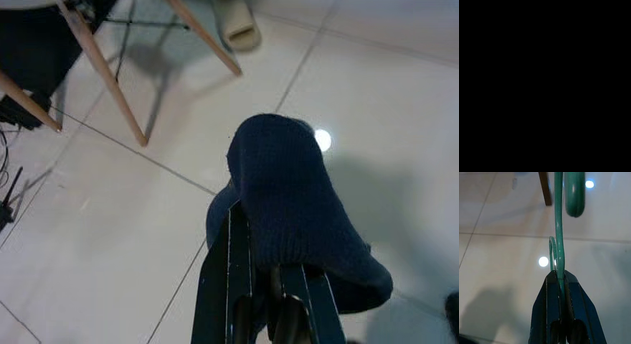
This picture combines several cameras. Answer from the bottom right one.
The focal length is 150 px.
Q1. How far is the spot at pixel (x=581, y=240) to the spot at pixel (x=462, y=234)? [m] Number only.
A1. 0.757

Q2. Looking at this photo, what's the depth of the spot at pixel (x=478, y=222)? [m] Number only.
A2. 0.941

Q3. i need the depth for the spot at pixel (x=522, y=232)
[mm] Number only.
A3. 883

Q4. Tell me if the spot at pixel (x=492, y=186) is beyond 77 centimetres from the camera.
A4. yes

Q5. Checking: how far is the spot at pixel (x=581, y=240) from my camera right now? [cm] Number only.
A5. 83.0

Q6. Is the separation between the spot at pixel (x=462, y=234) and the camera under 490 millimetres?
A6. no

